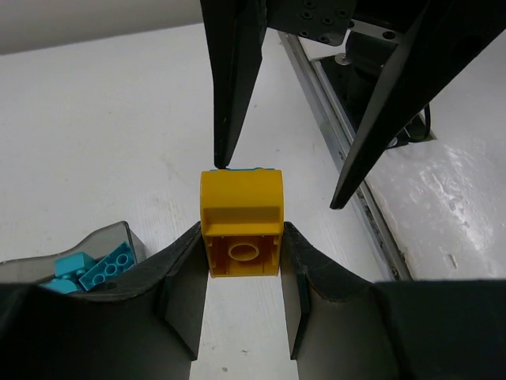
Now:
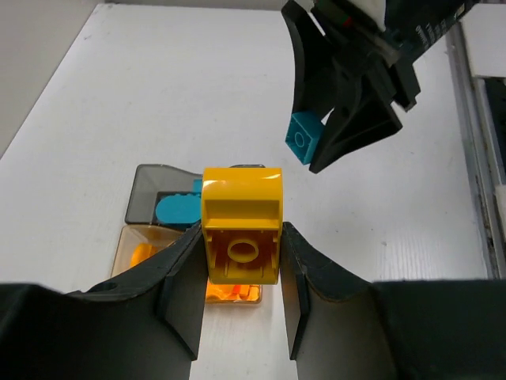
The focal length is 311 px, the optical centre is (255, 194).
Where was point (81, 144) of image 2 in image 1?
out of view
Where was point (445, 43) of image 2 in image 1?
[277, 34]
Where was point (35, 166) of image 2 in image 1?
out of view
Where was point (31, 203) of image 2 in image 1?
out of view
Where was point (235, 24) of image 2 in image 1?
[59, 66]
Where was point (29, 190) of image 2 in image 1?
out of view
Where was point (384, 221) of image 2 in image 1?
hidden
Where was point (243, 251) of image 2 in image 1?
moved
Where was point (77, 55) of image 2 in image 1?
out of view
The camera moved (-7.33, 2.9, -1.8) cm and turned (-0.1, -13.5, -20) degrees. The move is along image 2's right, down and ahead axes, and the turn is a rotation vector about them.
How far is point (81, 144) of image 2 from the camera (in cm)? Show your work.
Same point in image 1: out of view, so can't triangulate
Estimated depth ~ 48.2 cm
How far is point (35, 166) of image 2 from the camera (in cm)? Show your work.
Same point in image 1: out of view, so can't triangulate
Estimated depth ~ 46.7 cm
